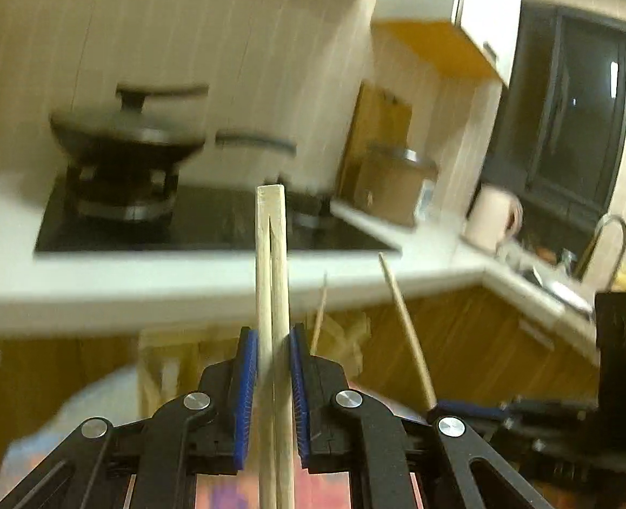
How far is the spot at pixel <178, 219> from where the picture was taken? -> Approximately 21.5 inches.
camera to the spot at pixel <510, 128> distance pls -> Estimated at 57.1 inches.
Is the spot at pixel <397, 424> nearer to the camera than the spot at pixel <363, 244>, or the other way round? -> The nearer one is the spot at pixel <397, 424>.
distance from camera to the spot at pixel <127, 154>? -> 17.2 inches or so.
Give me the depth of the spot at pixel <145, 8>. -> 23.2 inches from the camera.
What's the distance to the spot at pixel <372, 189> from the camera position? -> I'd say 40.8 inches.
